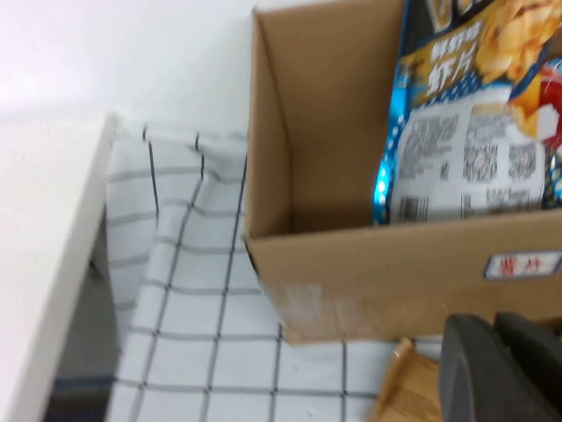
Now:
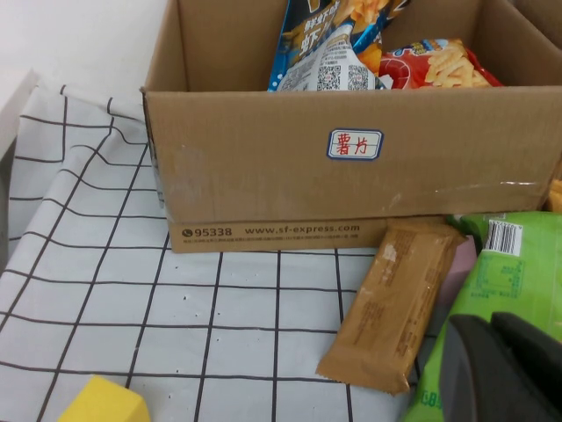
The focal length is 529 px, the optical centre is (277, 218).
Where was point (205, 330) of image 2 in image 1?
out of view
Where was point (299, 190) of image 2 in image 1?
[442, 302]
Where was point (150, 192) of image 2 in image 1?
hidden
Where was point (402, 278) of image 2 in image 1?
out of view
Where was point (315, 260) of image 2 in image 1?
hidden
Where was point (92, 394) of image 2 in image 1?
out of view
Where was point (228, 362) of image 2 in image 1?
out of view
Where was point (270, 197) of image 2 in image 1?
[405, 308]
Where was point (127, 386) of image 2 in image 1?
out of view
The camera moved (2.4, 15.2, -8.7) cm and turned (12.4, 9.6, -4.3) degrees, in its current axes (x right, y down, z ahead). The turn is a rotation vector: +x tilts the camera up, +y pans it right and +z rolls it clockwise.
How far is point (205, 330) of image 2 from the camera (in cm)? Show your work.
Same point in image 1: out of view, so can't triangulate
Depth by eye: about 40.0 cm
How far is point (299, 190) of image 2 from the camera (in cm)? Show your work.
Same point in image 1: (442, 302)
Lens distortion: small
Without the rotation = (442, 302) rotated by (-12.4, -9.6, 4.3) degrees = (344, 430)
Disparity in y = 430 - 190 = 240 px
Pixels from centre = 430 - 218 = 212 px
Depth = (focal length * move down - pixels from centre * move ahead) / disparity = (529 * 15.2 - 212 * (-8.7)) / 240 = (8040.8 - (-1844.4)) / 240 = 9885.2 / 240 = 41.2 cm
